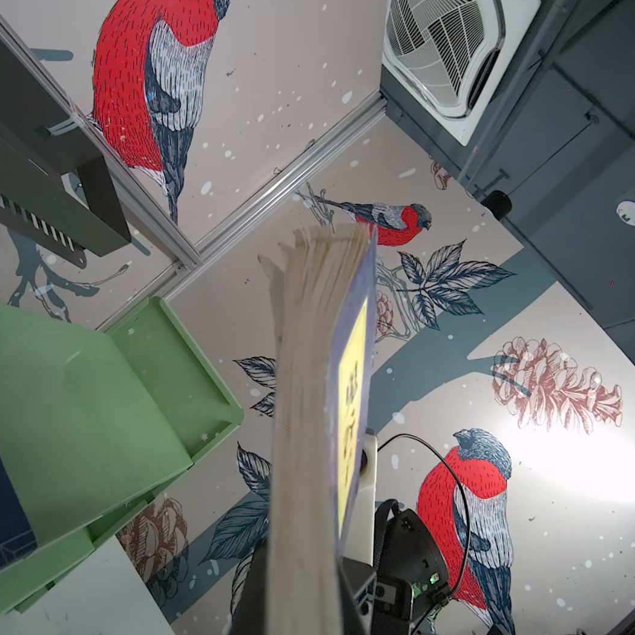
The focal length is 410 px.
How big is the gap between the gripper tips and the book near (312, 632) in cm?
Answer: 3.5cm
